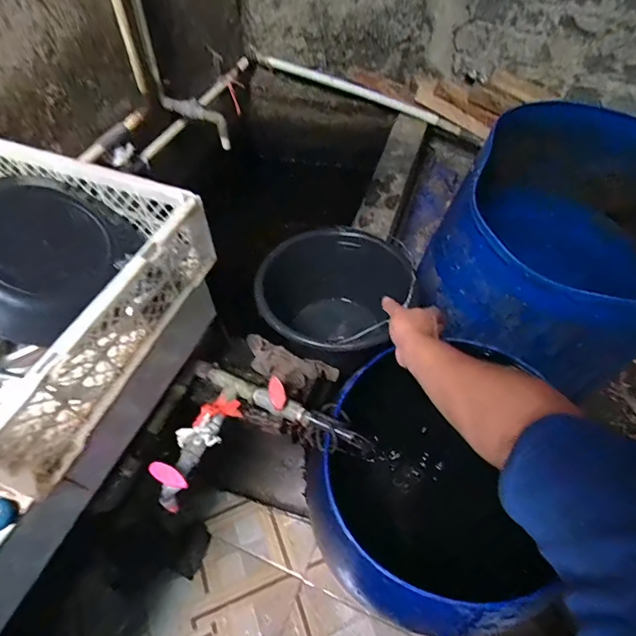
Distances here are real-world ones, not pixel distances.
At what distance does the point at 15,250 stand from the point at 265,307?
0.37 m

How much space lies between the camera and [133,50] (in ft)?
3.27

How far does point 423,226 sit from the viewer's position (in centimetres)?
156.8

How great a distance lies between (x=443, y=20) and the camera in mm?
1282

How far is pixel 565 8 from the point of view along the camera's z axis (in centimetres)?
113.3

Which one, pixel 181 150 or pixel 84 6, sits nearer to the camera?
pixel 84 6

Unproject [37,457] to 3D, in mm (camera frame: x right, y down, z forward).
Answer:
(-322, 161, 490)

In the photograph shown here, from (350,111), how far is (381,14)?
12.30 inches

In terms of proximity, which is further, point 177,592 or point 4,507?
point 177,592

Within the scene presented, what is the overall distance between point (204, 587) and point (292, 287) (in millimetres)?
906

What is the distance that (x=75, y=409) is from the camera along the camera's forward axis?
1.683ft

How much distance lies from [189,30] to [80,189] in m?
0.81

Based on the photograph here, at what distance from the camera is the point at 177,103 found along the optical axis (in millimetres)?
1121

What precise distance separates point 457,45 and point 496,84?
170 mm

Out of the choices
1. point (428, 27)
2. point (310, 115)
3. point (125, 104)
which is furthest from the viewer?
point (310, 115)

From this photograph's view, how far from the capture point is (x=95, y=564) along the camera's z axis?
1169 millimetres

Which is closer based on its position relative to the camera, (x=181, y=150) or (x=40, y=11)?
(x=40, y=11)

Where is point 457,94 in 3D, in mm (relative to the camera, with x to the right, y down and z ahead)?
(457, -730, 1391)

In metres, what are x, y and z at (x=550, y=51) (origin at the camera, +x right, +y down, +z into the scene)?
(0.660, -0.755, 1.207)

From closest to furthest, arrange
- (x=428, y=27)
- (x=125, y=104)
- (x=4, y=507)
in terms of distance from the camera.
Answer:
(x=4, y=507) < (x=125, y=104) < (x=428, y=27)

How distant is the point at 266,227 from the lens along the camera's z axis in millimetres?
1850

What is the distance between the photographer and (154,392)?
27.16 inches

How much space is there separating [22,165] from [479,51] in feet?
4.21
